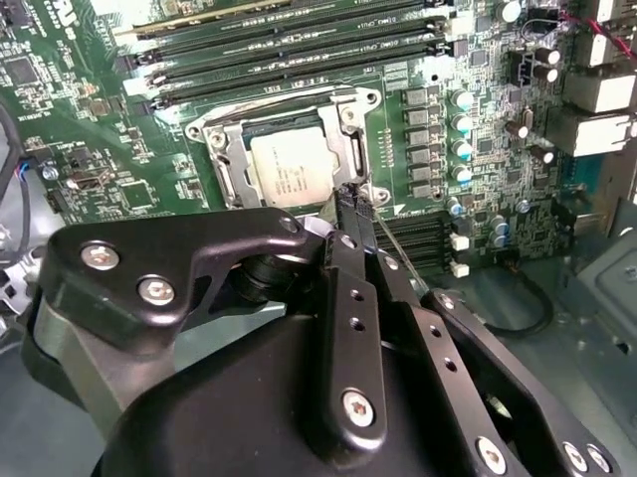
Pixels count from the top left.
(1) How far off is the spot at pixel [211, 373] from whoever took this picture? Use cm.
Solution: ~6.7 cm
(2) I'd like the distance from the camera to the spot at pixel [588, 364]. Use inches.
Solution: ~7.3 in
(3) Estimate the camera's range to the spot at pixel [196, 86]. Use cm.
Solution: ~19.4 cm
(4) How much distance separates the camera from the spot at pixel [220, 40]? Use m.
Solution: ~0.183 m
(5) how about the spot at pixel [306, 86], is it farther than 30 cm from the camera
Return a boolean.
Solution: false
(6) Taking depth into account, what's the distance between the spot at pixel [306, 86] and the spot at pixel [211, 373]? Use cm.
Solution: ~16.3 cm
